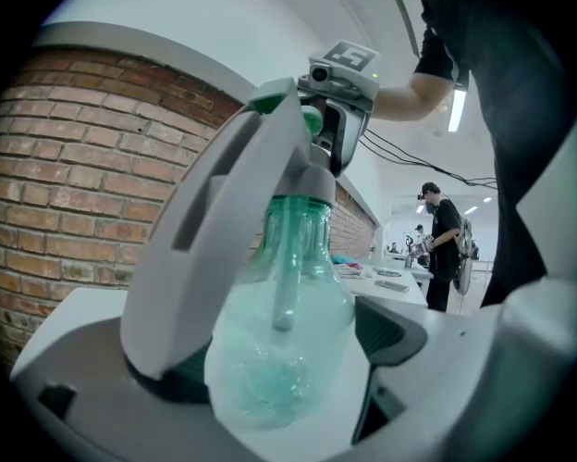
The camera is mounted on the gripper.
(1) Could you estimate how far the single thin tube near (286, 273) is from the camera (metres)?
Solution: 0.072 m
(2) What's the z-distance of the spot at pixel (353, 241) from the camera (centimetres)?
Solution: 158.6 cm
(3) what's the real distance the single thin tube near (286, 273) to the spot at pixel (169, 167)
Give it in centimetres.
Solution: 45.4 cm
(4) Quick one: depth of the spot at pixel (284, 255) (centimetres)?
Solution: 7.7 cm
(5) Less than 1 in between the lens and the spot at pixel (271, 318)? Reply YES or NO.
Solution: NO
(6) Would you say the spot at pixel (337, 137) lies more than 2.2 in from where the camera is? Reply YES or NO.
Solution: YES
